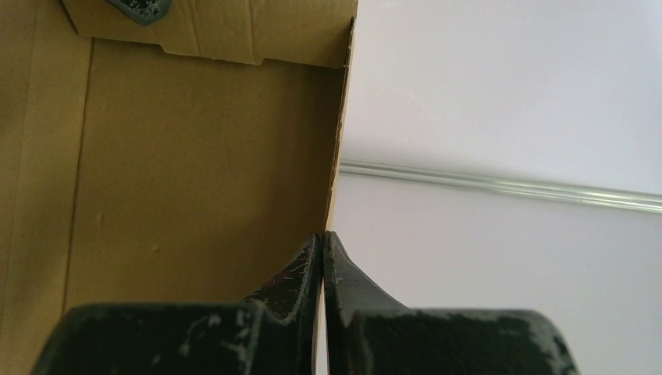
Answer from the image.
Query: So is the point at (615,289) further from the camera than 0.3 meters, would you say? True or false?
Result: True
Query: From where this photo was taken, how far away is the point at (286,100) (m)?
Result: 0.175
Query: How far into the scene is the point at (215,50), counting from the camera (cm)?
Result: 16.8
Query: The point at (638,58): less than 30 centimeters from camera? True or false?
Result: False
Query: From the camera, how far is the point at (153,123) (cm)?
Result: 17.2
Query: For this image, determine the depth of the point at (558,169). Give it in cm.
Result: 73.8
